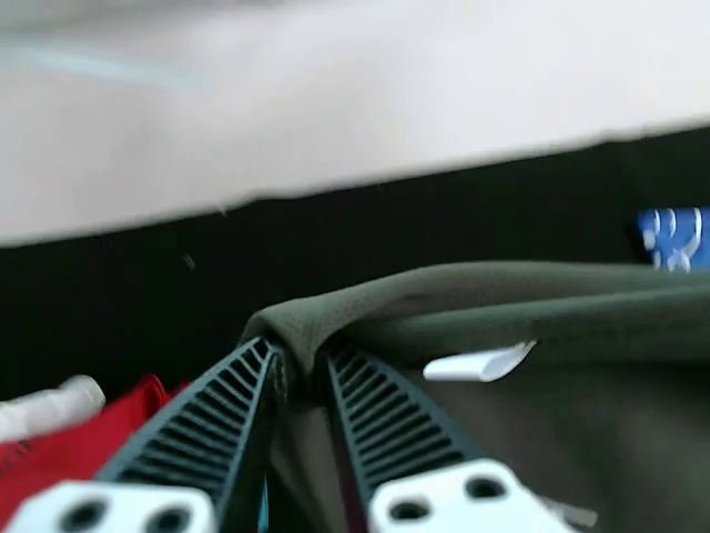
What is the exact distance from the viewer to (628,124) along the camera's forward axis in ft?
1.695

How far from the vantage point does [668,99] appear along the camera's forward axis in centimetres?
51.5

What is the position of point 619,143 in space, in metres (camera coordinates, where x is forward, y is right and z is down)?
(0.515, 0.281, -0.118)

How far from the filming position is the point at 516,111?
0.496 m

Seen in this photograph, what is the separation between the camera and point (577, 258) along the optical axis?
494mm

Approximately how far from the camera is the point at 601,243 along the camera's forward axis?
0.496 metres

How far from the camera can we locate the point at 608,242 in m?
0.496

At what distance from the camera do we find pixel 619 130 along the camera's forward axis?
51.5 centimetres

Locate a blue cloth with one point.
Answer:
(673, 235)

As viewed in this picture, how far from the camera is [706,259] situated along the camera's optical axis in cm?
44.8

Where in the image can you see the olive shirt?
[533, 322]
